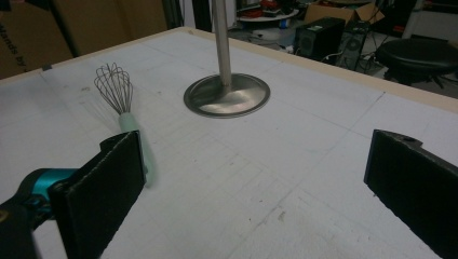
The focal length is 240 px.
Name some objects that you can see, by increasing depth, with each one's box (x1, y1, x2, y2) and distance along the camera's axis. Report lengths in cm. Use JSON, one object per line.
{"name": "round metal stand", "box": [184, 0, 270, 118], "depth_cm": 39.2}
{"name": "whisk with green handle", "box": [94, 63, 152, 187], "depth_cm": 46.3}
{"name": "black stool", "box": [376, 39, 458, 88], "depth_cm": 92.2}
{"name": "cardboard box", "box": [0, 2, 72, 79], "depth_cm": 114.9}
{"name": "cardboard box", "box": [51, 0, 167, 56], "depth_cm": 127.0}
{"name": "black computer tower", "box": [294, 17, 346, 65], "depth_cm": 145.1}
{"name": "black computer tower", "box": [335, 21, 371, 71], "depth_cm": 152.5}
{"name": "cardboard box", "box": [305, 0, 385, 24], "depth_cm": 183.9}

